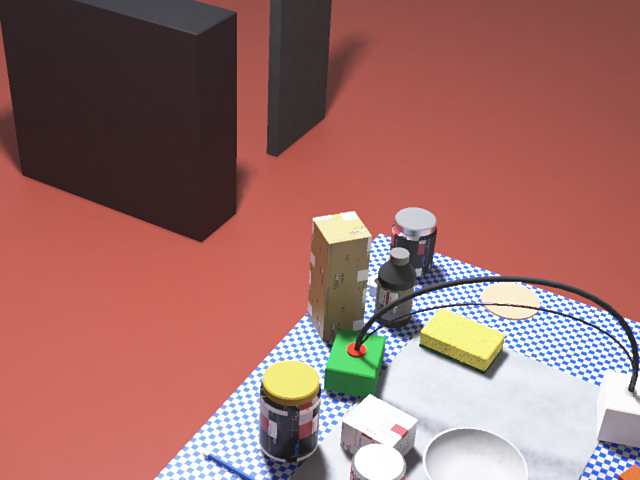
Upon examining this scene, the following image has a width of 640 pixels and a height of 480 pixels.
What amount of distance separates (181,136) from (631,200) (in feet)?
4.959

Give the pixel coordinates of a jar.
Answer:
(289, 411)

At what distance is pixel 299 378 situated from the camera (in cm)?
129.8

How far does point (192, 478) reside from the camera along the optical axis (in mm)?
1308

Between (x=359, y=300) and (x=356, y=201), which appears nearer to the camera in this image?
(x=359, y=300)

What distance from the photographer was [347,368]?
1.431 metres

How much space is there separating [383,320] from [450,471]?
12.47 inches

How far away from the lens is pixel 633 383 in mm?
1363

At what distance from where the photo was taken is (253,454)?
1.348 metres

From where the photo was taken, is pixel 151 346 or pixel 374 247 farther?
pixel 151 346

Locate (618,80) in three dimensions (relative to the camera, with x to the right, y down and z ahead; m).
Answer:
(1.217, -0.650, 4.039)

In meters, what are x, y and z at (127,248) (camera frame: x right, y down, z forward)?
(-0.566, 0.025, 2.910)

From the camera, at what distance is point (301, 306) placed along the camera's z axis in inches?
107.38

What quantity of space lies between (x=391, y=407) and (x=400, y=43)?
3077 mm

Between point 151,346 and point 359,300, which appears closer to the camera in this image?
point 359,300

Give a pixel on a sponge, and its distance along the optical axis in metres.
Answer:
(462, 340), 1.514 metres

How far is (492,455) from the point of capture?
1.351 m

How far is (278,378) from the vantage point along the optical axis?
129.6 cm

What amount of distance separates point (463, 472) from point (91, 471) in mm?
1141
